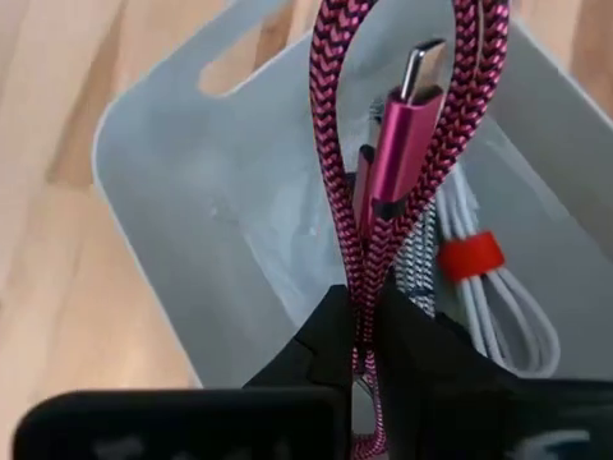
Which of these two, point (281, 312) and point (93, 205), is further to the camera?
point (93, 205)

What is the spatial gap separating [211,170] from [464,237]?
0.118m

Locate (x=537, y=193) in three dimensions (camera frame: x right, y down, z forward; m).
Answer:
(0.094, -0.015, 0.164)

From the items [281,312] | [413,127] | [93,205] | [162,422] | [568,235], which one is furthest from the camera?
[93,205]

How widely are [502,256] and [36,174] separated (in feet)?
0.809

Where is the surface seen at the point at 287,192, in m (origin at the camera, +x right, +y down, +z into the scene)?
(-0.008, -0.017, 0.193)

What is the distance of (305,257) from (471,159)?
0.083 m

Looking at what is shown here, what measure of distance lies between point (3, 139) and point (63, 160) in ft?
0.155

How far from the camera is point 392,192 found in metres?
0.081

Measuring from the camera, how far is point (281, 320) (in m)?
0.187

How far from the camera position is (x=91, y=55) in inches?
9.36

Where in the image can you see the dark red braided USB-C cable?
(378, 166)

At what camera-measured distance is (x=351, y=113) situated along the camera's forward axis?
189 millimetres

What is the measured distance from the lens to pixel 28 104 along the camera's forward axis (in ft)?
0.805

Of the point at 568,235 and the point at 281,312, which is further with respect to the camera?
the point at 281,312

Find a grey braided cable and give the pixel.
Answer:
(415, 261)

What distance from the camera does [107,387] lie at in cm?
20.9

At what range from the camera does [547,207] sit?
163 millimetres

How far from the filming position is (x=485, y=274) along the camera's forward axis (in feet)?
0.522

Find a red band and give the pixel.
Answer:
[469, 257]
